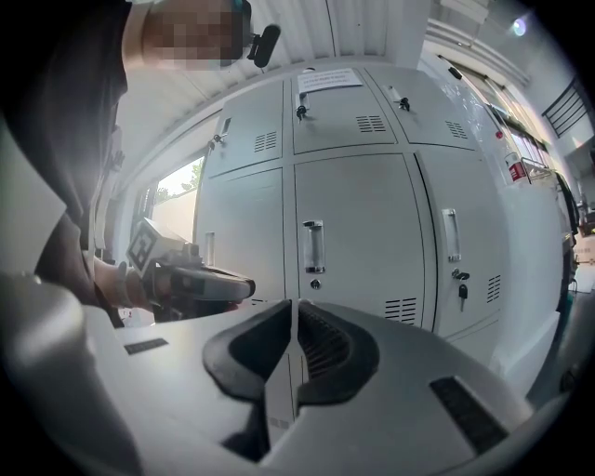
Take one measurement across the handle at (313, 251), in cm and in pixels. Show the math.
Real span: about 10.8 cm
Edges: (312, 220), (314, 272)
Apparent span = sqrt((314 - 312)^2 + (272 - 220)^2) = 52 px
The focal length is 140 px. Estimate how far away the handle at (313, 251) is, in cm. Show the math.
Distance = focal length * real span / apparent span = 140 * 10.8 / 52 = 29.1 cm
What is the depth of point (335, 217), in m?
0.283
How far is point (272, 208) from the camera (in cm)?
32.3
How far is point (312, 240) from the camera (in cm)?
29.0
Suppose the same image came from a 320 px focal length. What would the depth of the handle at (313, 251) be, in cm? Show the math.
Distance = focal length * real span / apparent span = 320 * 10.8 / 52 = 66.5 cm
